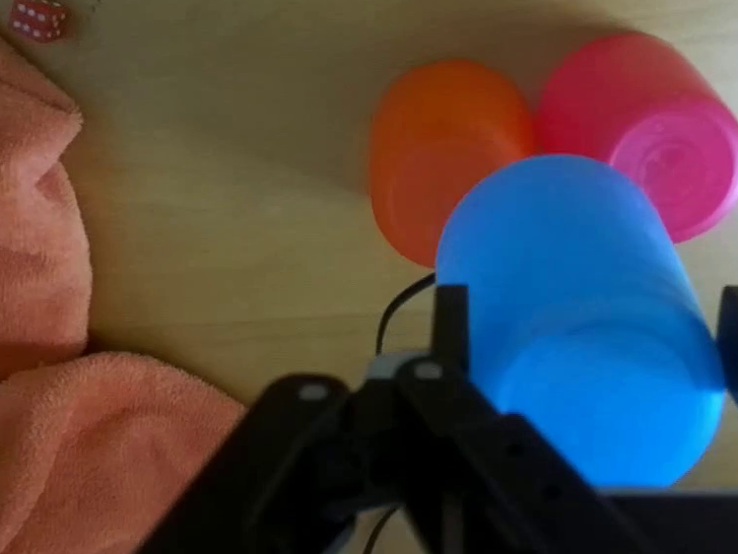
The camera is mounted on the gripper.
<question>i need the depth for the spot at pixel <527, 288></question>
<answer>15.6 cm</answer>
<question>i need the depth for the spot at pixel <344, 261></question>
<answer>35.7 cm</answer>
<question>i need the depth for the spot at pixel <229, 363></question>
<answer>38.8 cm</answer>
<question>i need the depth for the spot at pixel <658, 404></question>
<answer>14.9 cm</answer>
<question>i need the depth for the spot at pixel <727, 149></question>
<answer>22.9 cm</answer>
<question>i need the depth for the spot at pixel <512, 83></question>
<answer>30.9 cm</answer>
